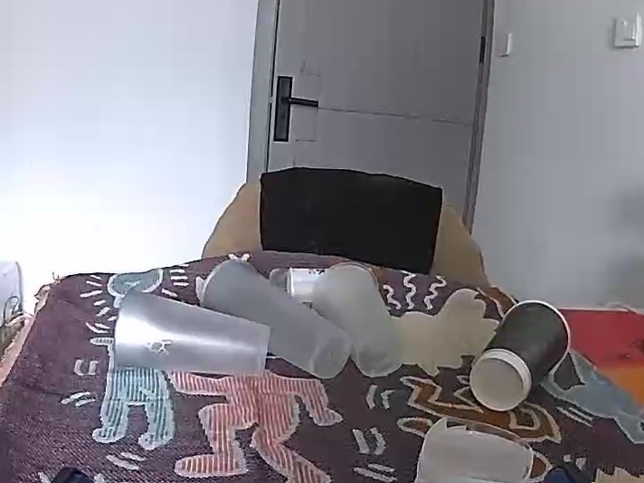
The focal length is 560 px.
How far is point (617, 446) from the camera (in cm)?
49.1
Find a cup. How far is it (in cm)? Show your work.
Position in the image: (158, 333)
Edge pixels: (114, 328), (269, 338)
Span in the image = sqrt((269 - 114)**2 + (338 - 328)**2) = 155 px
True span ~ 16.0 cm
Distance = focal length * true span / span in the image = 560 * 16.0 / 155 = 57.8 cm
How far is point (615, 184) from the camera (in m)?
1.324
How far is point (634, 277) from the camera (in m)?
1.259
